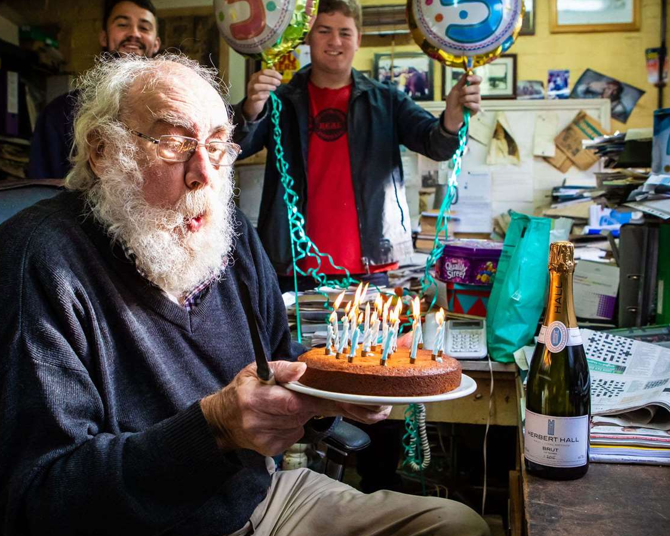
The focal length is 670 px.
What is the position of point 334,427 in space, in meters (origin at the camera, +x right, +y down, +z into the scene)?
(0.00, 0.35, 1.46)

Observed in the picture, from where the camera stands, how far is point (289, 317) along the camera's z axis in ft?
7.18

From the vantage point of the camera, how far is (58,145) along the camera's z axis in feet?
8.19

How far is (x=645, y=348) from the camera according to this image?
1486mm

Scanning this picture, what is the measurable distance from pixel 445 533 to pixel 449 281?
38.3 inches

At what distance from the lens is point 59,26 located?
5.21 meters

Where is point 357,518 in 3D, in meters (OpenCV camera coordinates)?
(0.04, 0.49, 1.32)

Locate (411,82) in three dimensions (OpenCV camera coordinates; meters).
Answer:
(0.53, -1.29, 4.63)

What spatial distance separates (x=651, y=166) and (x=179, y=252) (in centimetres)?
145

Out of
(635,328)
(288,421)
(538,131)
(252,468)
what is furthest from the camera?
(538,131)

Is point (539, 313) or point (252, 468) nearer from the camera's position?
point (252, 468)

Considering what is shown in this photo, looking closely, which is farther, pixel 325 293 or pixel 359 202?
pixel 359 202

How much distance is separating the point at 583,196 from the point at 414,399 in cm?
360

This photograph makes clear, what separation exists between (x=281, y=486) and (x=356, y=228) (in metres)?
1.43

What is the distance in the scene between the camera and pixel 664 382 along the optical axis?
4.32ft

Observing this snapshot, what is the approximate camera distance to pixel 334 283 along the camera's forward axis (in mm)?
2492

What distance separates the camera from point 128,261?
48.7 inches

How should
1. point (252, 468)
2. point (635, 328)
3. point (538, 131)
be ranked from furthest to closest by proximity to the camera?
point (538, 131) > point (635, 328) > point (252, 468)

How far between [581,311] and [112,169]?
142cm

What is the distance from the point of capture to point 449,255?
2.07 m

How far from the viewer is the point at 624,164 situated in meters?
2.13

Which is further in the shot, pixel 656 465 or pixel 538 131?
pixel 538 131

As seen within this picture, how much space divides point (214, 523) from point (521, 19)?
1863 mm
